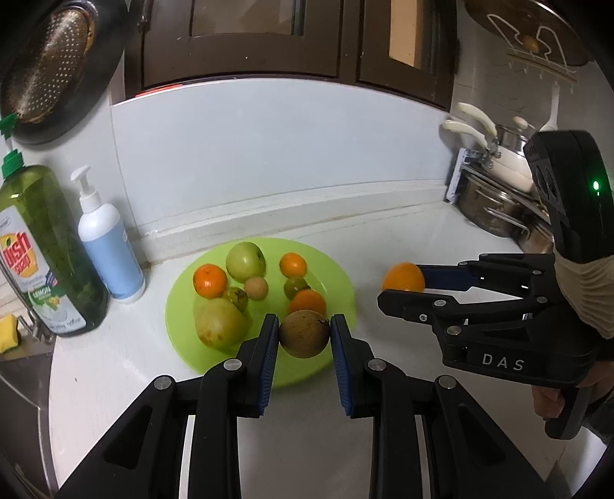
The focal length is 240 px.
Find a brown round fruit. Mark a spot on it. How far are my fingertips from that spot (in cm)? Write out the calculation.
Where the fingertips would meet: at (303, 322), depth ≈ 13.1 cm
Brown round fruit: at (306, 329), depth ≈ 11.0 cm
Ahead = object depth - fingertip depth = 11.0 - 13.1 = -2.1 cm
Right of the fingertips ≈ 0.1 cm
Down from the fingertips ≈ -0.1 cm
Total distance = sqrt(ahead^2 + right^2 + down^2) = sqrt((-2.1)^2 + 0.1^2 + (-0.1)^2) = 2.1 cm
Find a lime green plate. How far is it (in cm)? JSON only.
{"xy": [325, 276], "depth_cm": 29.5}
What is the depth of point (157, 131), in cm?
22.6
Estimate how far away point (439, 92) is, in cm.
43.2
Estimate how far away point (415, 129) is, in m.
0.40
